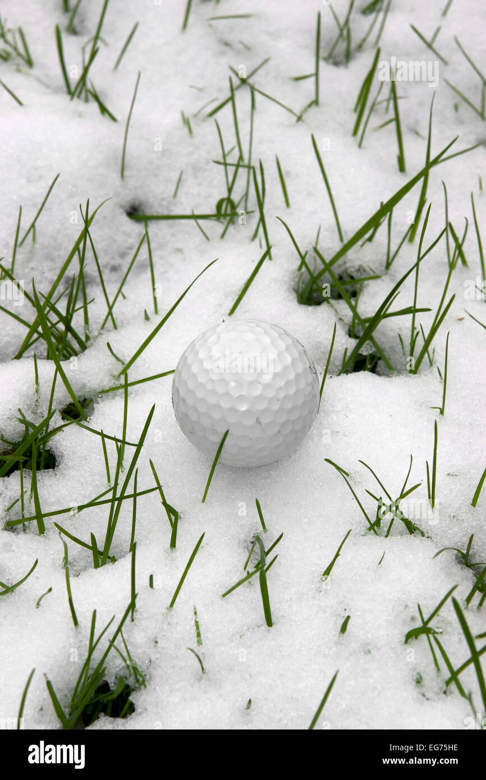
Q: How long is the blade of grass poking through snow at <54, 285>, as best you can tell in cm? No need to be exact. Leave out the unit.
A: 6
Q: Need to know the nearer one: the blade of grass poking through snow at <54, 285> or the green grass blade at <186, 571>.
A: green grass blade
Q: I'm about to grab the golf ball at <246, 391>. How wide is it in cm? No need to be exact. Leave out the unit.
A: 4
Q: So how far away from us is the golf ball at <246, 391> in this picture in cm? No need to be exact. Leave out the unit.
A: 24
